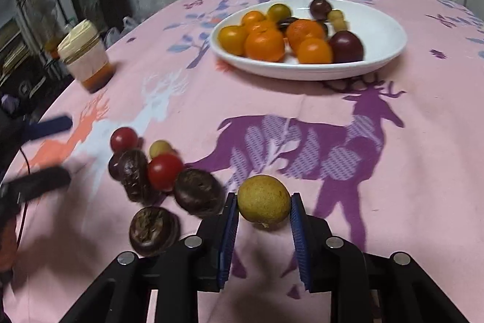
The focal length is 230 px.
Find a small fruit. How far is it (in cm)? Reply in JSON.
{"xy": [263, 202], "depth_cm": 10.9}
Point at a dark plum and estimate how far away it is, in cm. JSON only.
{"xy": [346, 47], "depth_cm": 19.3}
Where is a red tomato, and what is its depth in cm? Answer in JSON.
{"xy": [164, 171], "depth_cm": 14.8}
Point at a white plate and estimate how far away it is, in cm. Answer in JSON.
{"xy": [385, 39], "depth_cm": 24.0}
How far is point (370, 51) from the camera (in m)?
0.24
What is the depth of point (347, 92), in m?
0.20
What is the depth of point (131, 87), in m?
0.28
